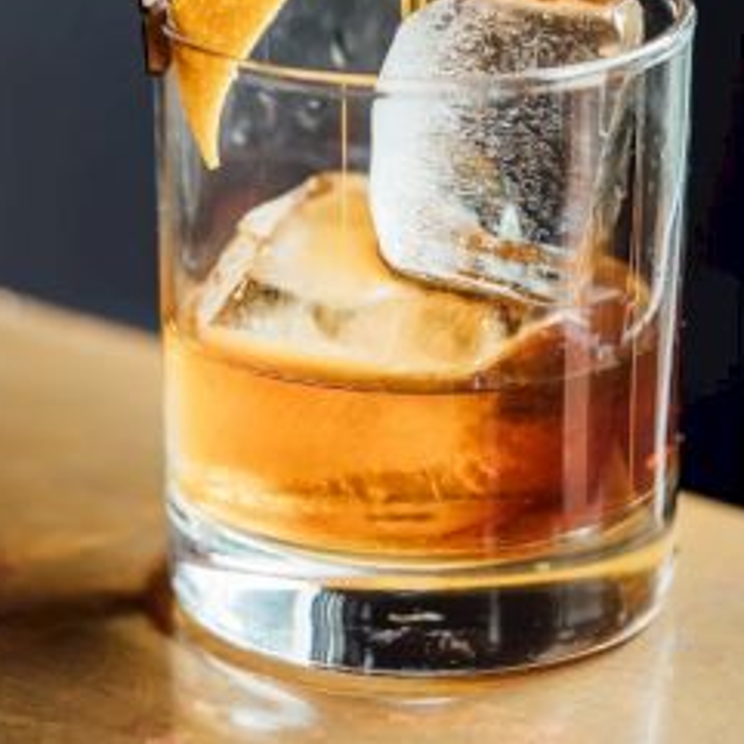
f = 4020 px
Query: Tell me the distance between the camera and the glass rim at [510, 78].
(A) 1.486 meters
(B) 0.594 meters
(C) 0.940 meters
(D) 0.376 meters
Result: (B) 0.594 meters
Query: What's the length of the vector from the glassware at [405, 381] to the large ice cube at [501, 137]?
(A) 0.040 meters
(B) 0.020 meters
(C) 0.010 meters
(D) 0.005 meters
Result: (A) 0.040 meters
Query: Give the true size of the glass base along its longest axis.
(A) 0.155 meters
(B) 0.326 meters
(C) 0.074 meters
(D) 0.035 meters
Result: (C) 0.074 meters
